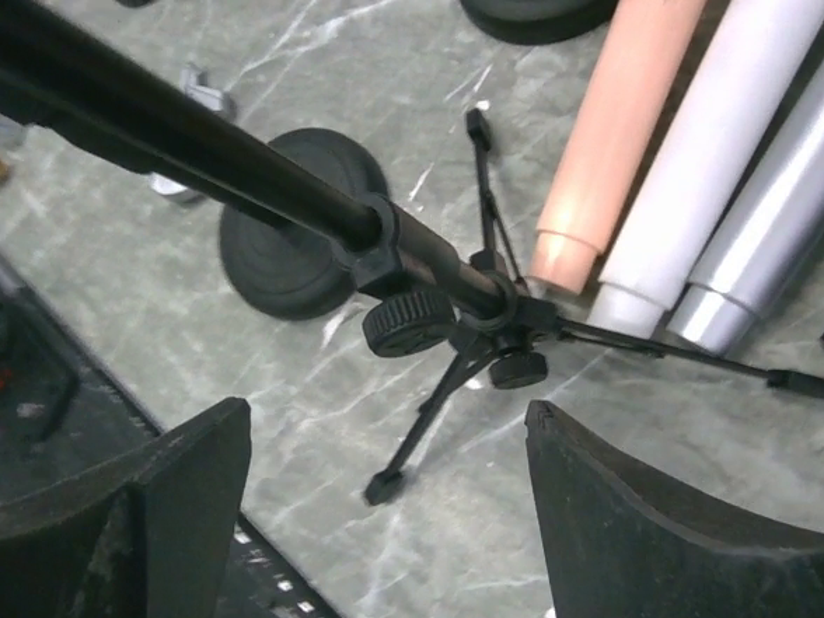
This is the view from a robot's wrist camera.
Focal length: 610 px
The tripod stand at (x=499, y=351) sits 8.5 cm from the gripper's fingertips.
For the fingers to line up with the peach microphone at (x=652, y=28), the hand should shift 10.5 cm right.
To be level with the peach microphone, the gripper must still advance 17.5 cm.
